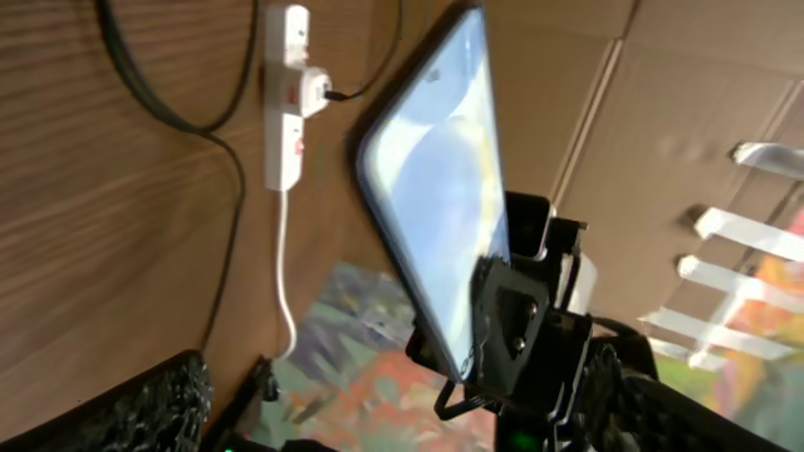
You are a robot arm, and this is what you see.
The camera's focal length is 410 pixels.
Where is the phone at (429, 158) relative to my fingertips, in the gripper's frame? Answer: Right: 0.007 m / up: 0.042 m / forward: 0.030 m
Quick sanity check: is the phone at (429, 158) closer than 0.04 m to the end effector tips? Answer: No
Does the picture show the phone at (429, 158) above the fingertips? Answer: Yes
